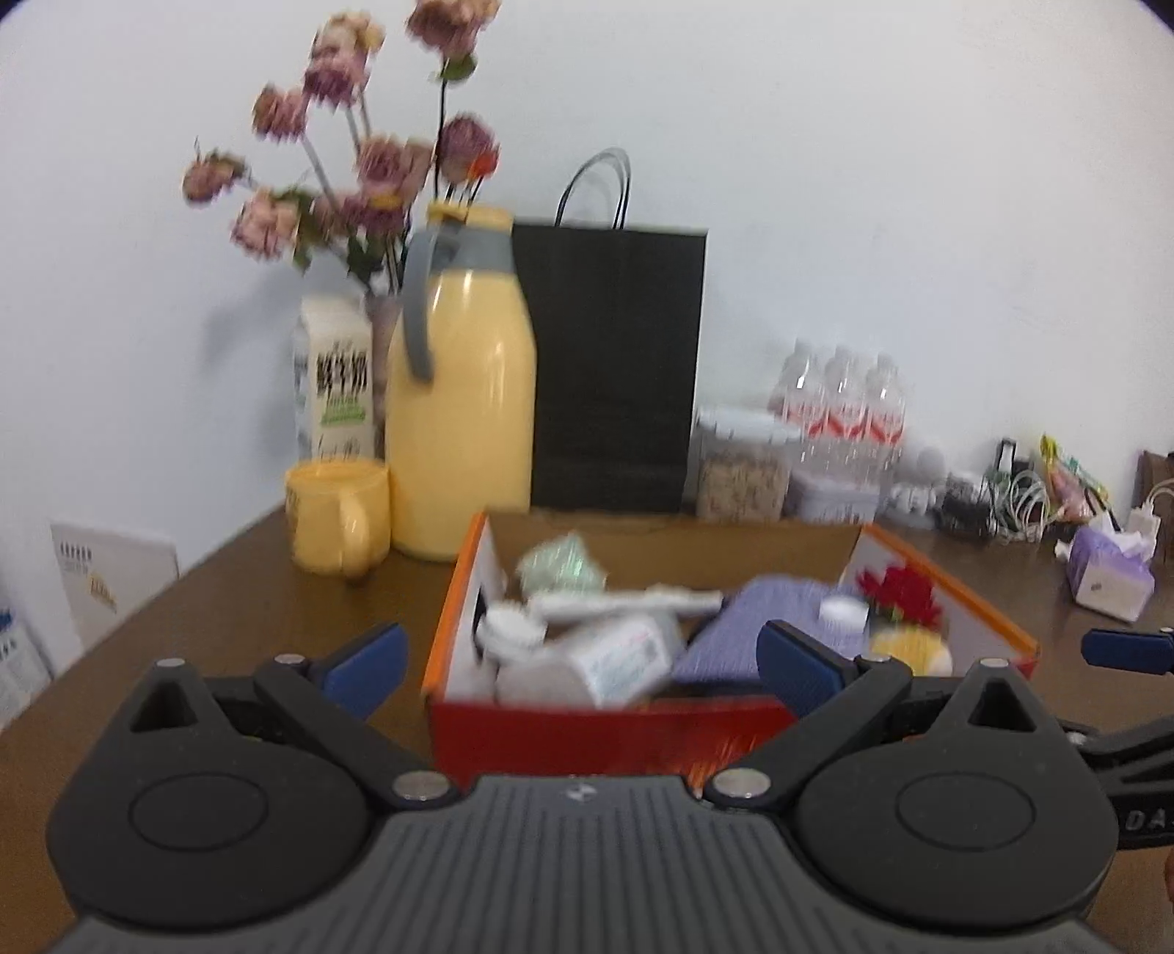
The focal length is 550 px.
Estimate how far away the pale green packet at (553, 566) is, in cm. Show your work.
Physical size ≈ 5.6 cm
Edge pixels: (515, 571), (595, 561)
Size in pixels = sqrt((595 - 515)^2 + (571 - 561)^2) = 81 px
Distance from the camera = focal length * physical size / size in pixels = 550 * 5.6 / 81 = 38.0 cm
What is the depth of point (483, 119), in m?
0.59
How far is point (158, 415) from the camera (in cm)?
70.1
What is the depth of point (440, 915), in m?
0.04
